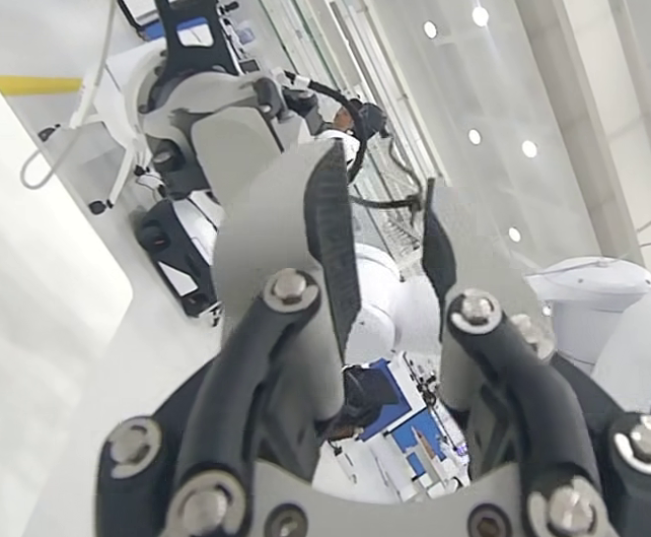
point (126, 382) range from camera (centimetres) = 208.6
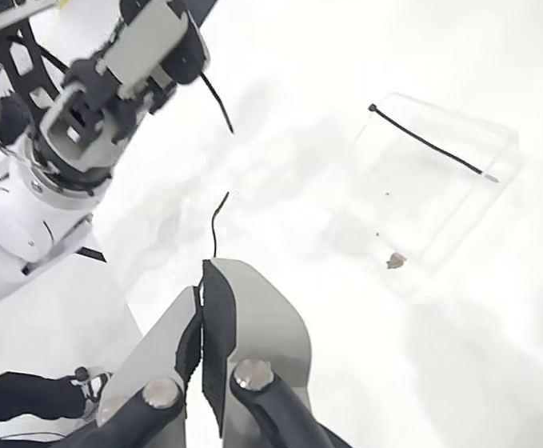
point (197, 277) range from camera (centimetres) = 40.3
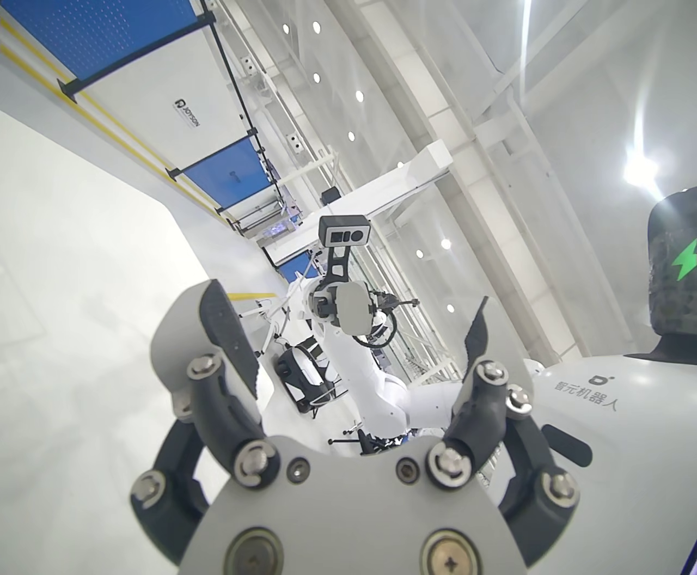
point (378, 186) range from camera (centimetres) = 406.5
